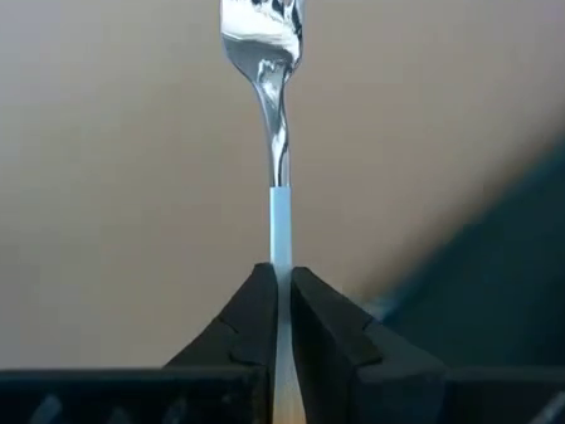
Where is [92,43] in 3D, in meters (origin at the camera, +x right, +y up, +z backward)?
(-0.099, 0.088, -0.203)

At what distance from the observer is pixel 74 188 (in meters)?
0.203

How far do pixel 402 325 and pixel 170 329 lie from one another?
12.7 centimetres

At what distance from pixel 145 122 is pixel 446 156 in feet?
0.542

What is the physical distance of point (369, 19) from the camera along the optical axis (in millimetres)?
227

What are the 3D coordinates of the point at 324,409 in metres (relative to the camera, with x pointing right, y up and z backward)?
(0.007, -0.035, -0.072)

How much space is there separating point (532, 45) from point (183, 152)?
20.6 centimetres

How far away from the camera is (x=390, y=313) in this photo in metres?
0.231

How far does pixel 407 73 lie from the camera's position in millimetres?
231

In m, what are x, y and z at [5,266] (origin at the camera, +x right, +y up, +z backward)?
(-0.144, -0.028, -0.199)

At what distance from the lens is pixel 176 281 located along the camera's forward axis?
21.3 centimetres

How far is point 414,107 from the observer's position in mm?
232

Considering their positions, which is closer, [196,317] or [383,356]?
[383,356]

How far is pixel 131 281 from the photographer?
0.209m

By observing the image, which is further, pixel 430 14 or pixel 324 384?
pixel 430 14

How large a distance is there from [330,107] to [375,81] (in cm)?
2.9

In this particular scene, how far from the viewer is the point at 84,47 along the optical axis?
0.202 metres

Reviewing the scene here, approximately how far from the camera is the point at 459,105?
0.776ft

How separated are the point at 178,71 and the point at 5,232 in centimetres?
12.3

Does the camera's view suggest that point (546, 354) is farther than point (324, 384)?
Yes

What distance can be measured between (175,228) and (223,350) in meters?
0.158
